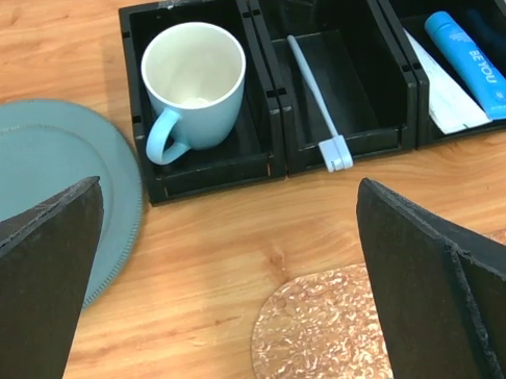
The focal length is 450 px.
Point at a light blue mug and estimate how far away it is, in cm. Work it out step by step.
Location: (192, 81)
Edges: (190, 22), (199, 148)
Apparent size = sqrt((199 - 190)^2 + (148 - 22)^2) = 126 px
Actual size: about 11.2 cm
Depth = focal length * actual size / apparent size = 450 * 11.2 / 126 = 40.0 cm
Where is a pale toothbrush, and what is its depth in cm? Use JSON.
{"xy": [314, 93], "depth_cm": 42.6}
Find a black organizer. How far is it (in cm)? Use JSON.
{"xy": [200, 176], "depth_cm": 38.3}
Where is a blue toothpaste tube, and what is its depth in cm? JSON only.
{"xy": [476, 65], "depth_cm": 42.8}
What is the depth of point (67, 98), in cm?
46.8
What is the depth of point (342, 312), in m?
0.37
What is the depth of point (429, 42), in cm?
49.4
